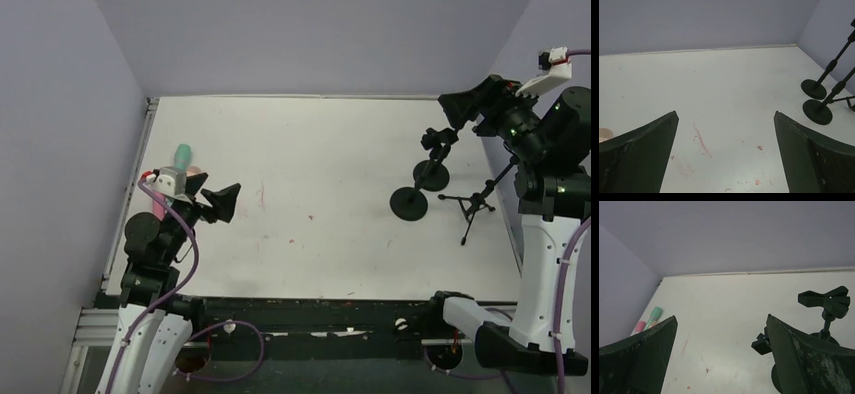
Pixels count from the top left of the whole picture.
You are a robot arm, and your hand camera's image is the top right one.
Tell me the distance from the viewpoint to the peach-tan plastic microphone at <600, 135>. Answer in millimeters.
The depth is 405 millimeters.
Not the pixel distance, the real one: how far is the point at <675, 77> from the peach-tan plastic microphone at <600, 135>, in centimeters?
The distance is about 26.7 centimeters.
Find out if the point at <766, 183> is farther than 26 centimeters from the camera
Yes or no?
Yes.
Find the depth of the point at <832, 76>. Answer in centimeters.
About 84.8 centimeters.
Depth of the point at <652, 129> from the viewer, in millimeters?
About 106 millimeters from the camera.
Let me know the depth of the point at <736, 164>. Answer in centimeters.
About 42.5 centimeters from the camera.
